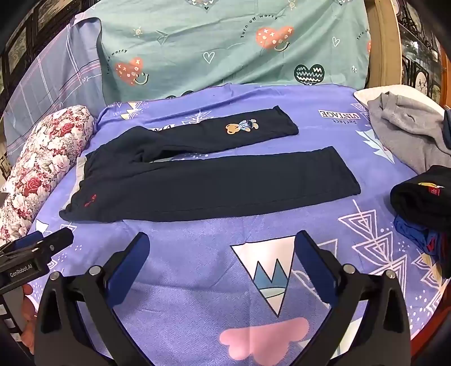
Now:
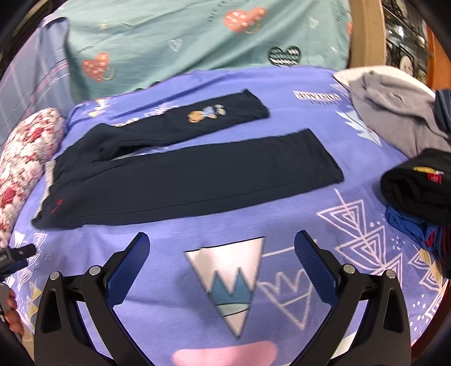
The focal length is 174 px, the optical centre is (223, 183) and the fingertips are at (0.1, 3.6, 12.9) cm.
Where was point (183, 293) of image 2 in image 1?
[229, 280]
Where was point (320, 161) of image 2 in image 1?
[341, 175]
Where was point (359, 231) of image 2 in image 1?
[371, 235]
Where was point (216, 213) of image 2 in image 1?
[256, 215]
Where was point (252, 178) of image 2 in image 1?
[285, 187]
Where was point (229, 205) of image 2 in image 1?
[266, 209]
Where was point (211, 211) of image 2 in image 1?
[252, 213]
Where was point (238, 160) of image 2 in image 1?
[272, 171]
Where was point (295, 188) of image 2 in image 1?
[320, 198]
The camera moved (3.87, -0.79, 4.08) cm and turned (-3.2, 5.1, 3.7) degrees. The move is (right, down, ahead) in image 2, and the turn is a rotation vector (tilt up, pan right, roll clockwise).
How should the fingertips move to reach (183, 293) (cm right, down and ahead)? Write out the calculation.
Match in image 1: (229, 280)
Lens distortion: too large to triangulate
Estimated depth ≈ 14.8 cm
Right of the camera ≈ -4.1 cm
Down from the camera ≈ 11.2 cm
From the fingertips = (right, down, depth) - fingertips = (-4.1, 11.2, 14.8) - (0.1, 3.6, 12.9) = (-4.2, 7.6, 1.9) cm
Between the fingers? no
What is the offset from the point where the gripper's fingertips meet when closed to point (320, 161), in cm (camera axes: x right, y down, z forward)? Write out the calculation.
Match in image 1: (341, 175)
Lens distortion: too large to triangulate
Estimated depth ≈ 24.4 cm
Right of the camera ≈ 15.5 cm
Down from the camera ≈ -3.6 cm
From the fingertips = (right, down, depth) - fingertips = (15.5, -3.6, 24.4) - (0.1, 3.6, 12.9) = (15.4, -7.2, 11.5) cm
Between the fingers? no
